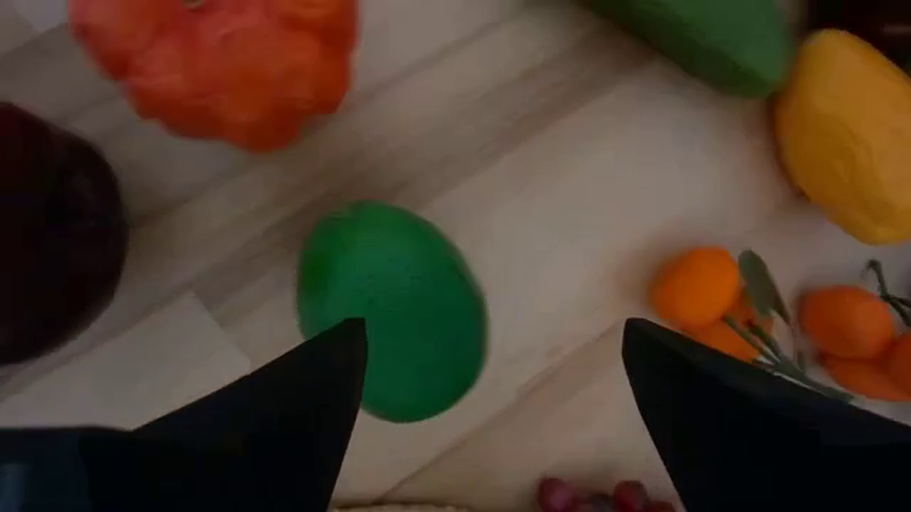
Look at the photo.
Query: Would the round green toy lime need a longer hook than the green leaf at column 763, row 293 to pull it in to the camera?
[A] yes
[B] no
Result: B
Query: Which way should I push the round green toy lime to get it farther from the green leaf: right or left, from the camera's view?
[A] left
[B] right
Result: A
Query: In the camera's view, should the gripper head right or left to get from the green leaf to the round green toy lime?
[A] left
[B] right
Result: A
